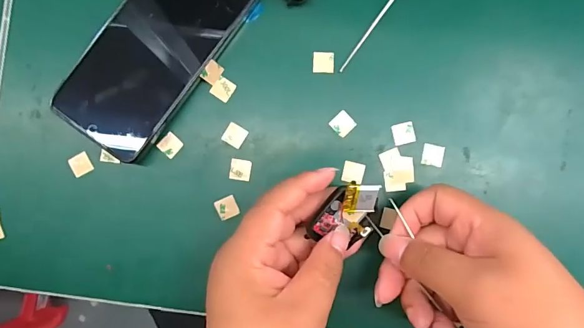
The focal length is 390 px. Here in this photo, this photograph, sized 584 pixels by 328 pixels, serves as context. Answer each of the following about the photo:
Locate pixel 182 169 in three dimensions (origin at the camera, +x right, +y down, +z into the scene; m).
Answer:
(-0.083, 0.004, 0.300)

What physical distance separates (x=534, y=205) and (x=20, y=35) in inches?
16.13

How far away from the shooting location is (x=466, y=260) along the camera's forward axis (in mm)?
216

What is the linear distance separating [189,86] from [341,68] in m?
0.113

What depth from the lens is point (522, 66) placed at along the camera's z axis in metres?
0.297

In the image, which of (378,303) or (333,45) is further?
(333,45)

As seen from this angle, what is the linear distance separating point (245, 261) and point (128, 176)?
130mm

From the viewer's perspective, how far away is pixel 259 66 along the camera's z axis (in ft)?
0.975

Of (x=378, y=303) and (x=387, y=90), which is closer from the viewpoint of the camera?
(x=378, y=303)

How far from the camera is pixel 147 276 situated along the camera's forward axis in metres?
0.305

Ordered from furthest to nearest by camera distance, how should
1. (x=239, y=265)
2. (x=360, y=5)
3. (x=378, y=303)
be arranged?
(x=360, y=5) → (x=378, y=303) → (x=239, y=265)

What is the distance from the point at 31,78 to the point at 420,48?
29.6 cm

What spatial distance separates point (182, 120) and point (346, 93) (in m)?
0.125

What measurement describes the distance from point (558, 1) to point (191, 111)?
288mm

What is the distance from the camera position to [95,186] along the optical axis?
301mm

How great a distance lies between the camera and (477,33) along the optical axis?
0.965 ft

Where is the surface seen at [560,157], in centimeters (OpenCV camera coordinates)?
(20.0, -0.5, 29.4)

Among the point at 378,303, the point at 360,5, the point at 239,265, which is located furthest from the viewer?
the point at 360,5

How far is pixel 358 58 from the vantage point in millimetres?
294

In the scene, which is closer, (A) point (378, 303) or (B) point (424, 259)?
(B) point (424, 259)

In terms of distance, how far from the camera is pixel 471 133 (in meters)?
0.294

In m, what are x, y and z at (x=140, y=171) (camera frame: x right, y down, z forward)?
(-0.114, 0.005, 0.298)

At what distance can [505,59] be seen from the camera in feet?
0.971
